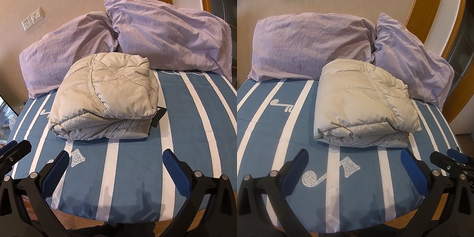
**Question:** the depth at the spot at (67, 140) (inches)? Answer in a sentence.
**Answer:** The depth at the spot at (67, 140) is 12.1 inches.

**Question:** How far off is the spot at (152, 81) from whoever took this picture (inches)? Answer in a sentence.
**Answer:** The z-distance from the camera to the spot at (152, 81) is 11.5 inches.

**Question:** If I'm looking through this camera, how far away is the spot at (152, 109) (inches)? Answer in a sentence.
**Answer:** By my estimate, the spot at (152, 109) is 8.5 inches from the camera.

